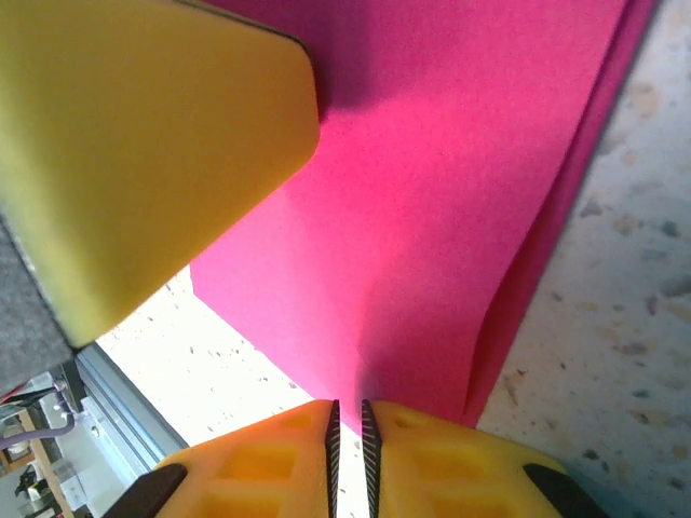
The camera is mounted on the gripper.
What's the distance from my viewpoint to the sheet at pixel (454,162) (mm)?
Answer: around 60 millimetres
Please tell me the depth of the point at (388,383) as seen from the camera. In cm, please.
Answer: around 8.6 centimetres
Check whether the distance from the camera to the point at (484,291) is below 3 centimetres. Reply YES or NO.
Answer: NO
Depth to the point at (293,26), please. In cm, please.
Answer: around 7.2 centimetres
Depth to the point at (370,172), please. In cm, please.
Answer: around 7.1 centimetres
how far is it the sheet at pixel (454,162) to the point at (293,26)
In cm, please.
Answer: around 3.8 centimetres
